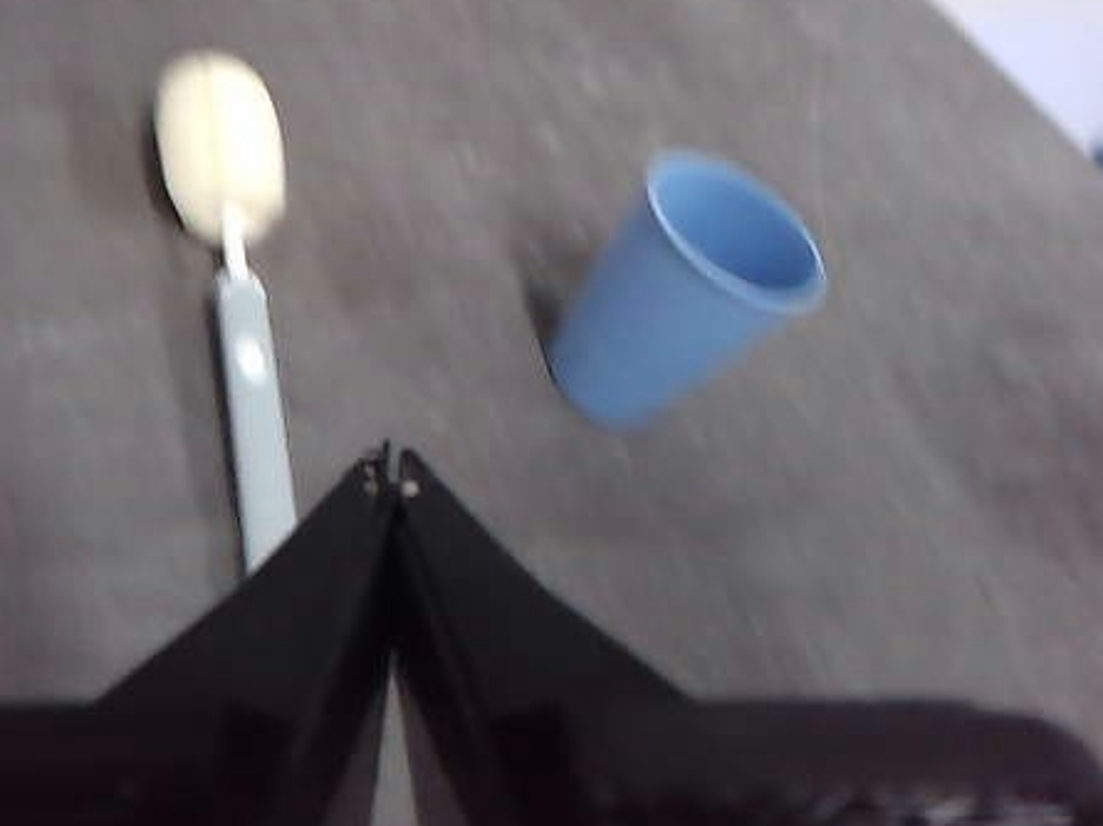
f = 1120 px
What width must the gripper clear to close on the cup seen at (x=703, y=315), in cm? My estimate is 6.8 cm.
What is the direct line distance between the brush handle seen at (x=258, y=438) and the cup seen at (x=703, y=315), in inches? It's about 7.0 in.
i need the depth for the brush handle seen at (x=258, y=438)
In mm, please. It's about 399 mm away.
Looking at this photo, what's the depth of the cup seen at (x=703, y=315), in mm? That's 435 mm.
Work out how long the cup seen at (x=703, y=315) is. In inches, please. It's about 4.9 in long.
